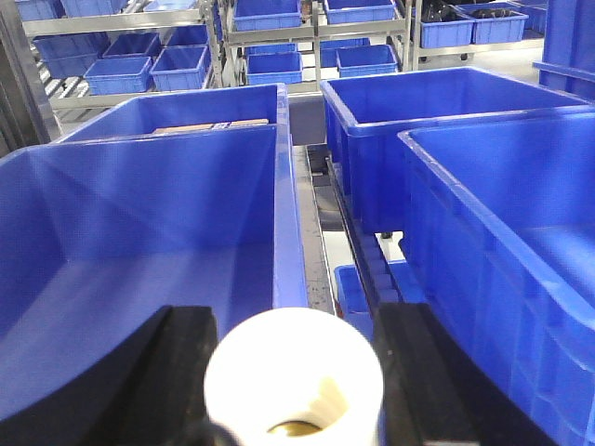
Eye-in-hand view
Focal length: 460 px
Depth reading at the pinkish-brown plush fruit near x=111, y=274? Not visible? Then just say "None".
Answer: None
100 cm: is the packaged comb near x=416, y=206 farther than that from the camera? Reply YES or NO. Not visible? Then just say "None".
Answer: None
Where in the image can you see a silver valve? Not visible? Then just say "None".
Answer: None
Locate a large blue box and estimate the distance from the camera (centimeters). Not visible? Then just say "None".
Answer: x=140, y=242, 65.0 cm
